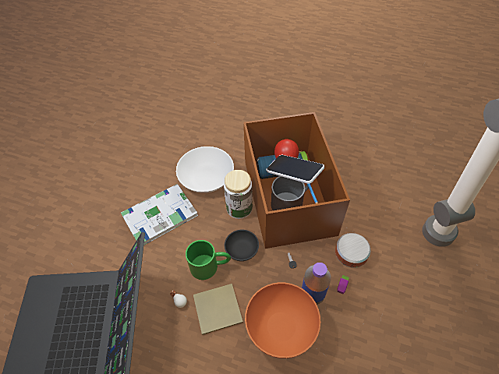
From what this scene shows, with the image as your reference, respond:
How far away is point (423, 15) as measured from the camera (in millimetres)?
1687

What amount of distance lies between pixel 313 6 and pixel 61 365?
160.1cm

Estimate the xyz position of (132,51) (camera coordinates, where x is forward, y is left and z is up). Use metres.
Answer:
(1.581, 0.456, 0.529)

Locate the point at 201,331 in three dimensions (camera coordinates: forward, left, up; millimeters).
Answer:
(935, 110, -333)

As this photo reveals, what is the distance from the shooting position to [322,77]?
146.7 cm

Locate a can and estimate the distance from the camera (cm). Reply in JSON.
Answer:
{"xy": [352, 250], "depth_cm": 101.9}

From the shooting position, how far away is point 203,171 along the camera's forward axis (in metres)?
1.217

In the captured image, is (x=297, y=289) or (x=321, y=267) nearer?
(x=321, y=267)

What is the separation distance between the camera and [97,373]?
0.881m

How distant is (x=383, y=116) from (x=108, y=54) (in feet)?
3.438

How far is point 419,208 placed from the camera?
3.708ft

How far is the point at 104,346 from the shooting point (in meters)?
0.915

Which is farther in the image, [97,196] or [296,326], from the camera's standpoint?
[97,196]

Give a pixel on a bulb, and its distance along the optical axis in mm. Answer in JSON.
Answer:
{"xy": [178, 299], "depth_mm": 957}

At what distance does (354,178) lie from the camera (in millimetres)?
1195

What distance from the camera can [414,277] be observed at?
101.0cm

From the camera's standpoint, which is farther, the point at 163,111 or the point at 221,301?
the point at 163,111

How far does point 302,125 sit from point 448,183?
18.15 inches

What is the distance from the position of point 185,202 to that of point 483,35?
135.4cm
